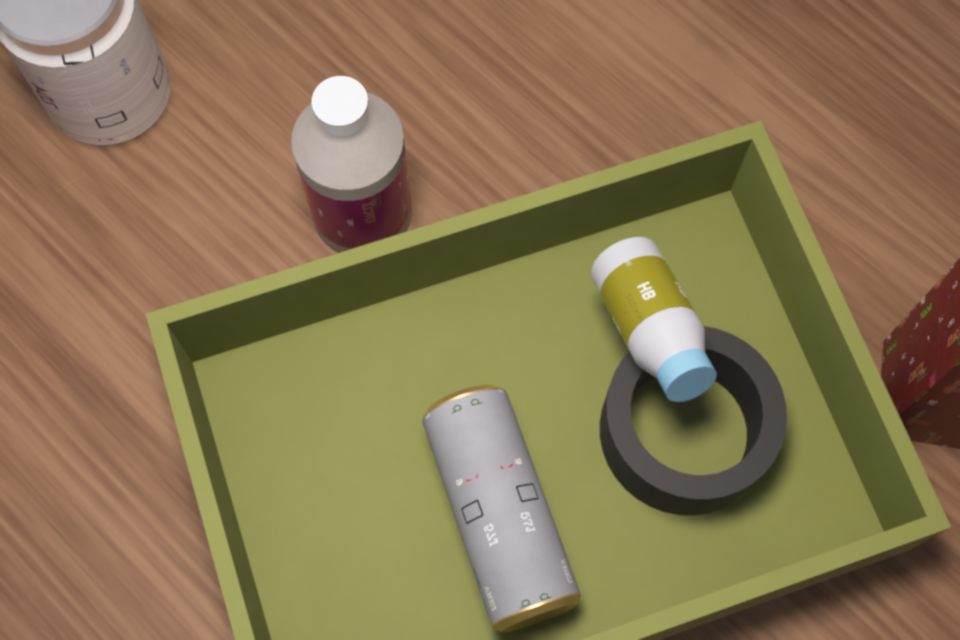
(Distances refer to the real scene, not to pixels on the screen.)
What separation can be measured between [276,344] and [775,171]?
0.322 meters

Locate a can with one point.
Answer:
[500,508]

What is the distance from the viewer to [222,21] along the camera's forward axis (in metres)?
0.892

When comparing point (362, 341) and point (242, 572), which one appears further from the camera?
point (362, 341)

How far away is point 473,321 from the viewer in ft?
2.678

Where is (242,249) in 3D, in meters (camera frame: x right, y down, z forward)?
(-0.152, -0.045, 0.836)

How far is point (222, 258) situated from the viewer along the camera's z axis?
833 millimetres

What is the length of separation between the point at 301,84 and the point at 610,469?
1.087ft

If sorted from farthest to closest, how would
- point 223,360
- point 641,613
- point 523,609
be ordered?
1. point 223,360
2. point 641,613
3. point 523,609

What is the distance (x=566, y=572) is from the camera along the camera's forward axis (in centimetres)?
72.2

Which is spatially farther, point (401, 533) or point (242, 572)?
point (401, 533)

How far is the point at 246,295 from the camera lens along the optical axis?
74.5 cm

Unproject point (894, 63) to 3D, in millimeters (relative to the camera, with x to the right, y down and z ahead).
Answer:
(281, -174, 882)

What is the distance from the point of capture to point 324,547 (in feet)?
2.521

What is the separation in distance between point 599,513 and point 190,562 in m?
0.244

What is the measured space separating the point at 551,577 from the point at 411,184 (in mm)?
281

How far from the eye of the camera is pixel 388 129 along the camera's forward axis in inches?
29.03

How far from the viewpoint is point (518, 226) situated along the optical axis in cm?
78.2
